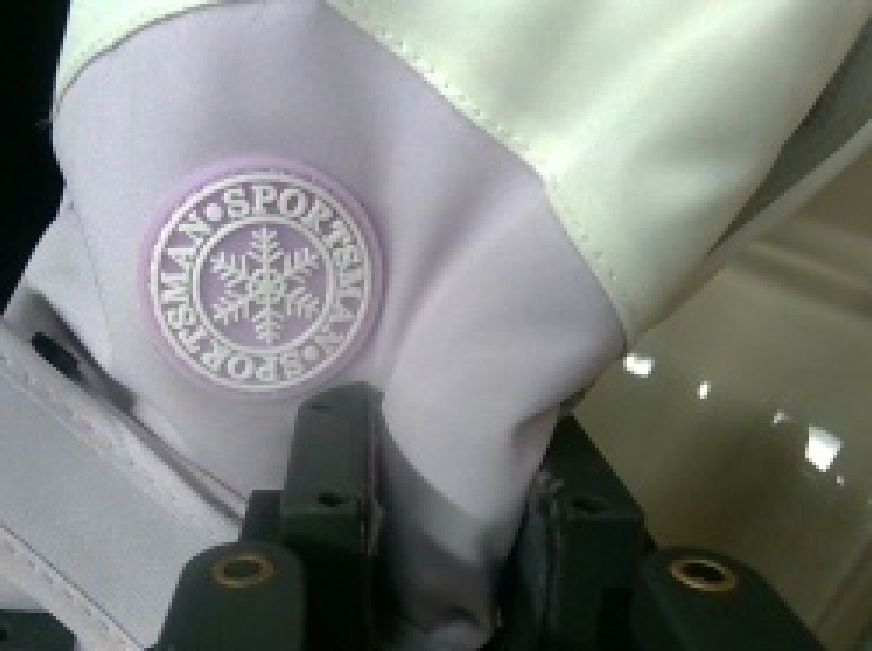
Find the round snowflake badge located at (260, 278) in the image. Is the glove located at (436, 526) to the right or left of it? Right
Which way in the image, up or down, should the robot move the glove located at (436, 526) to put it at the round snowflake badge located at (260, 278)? Up
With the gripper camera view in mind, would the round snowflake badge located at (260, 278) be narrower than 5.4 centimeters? Yes
